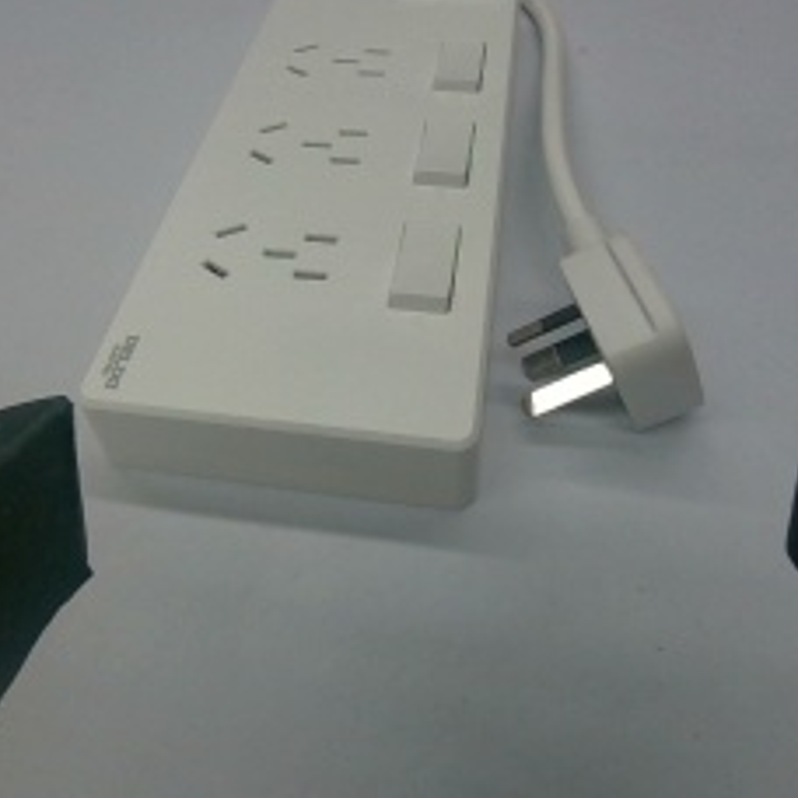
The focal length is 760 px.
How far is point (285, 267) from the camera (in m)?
0.181
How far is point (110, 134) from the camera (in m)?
0.262
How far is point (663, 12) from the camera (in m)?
0.293
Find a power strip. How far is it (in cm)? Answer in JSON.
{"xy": [288, 369], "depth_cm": 16.2}
